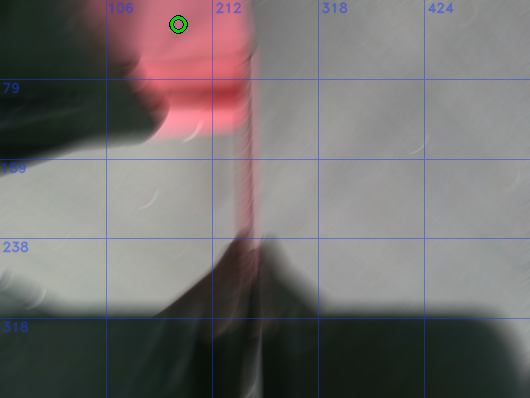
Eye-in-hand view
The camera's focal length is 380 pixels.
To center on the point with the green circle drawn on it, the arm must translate left.
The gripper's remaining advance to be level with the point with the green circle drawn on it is 2.6 centimetres.
